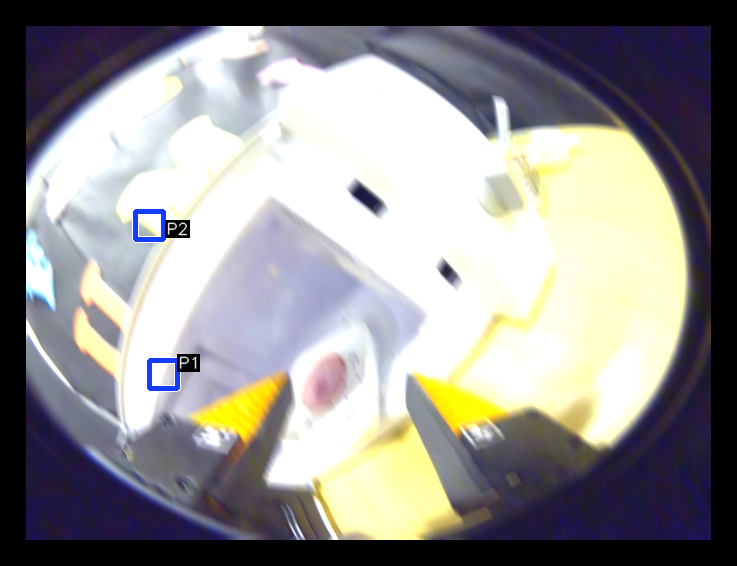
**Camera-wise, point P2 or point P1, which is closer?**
point P1

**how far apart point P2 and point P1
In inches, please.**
19.4

